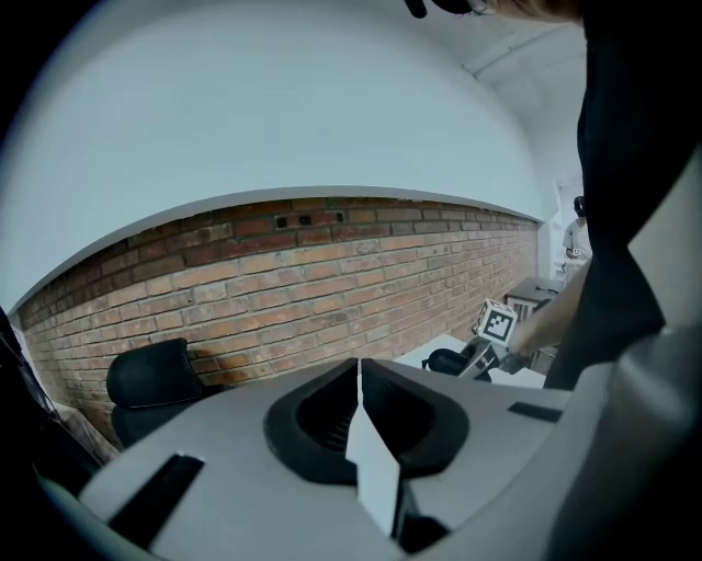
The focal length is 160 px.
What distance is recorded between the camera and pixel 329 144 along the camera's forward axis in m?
0.37

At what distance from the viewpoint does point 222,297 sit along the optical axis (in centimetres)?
43.9

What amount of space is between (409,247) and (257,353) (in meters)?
0.72

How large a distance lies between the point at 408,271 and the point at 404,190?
33.6 cm

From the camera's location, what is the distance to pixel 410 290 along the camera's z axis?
71.0 centimetres

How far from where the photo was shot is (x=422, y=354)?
712 millimetres

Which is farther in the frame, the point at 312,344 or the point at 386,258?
the point at 386,258

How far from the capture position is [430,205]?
2.325 ft

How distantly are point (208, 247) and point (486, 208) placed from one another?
139.1 centimetres

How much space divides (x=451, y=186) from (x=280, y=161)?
0.63m

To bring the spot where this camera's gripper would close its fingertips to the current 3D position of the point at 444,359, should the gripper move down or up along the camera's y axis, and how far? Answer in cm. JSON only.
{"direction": "down", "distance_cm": 12.7}

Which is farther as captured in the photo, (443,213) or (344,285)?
(443,213)

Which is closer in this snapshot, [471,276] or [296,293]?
[296,293]

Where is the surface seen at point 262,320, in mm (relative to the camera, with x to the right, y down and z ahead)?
(-292, 132, 493)

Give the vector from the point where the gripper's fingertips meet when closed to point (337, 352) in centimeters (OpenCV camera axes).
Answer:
(-6.6, 22.4, 49.3)

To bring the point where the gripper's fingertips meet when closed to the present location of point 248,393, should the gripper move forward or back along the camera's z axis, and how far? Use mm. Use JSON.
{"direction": "back", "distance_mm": 50}

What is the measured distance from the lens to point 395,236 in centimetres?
65.0

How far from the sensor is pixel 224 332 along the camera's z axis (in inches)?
17.60

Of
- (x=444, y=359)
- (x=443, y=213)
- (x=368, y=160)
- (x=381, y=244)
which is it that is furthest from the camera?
(x=443, y=213)

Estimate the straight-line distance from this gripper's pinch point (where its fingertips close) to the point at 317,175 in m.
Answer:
0.42

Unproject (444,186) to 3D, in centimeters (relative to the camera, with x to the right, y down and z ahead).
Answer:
(35.9, -36.4, 54.8)

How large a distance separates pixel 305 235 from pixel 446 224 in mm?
700

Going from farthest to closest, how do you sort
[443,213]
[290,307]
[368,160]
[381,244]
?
[443,213], [381,244], [290,307], [368,160]

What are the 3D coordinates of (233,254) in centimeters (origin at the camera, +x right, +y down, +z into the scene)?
(-36.5, -7.7, 44.1)

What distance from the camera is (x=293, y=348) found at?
0.54 meters

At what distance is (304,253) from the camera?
20.67 inches

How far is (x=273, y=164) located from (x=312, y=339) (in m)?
0.54
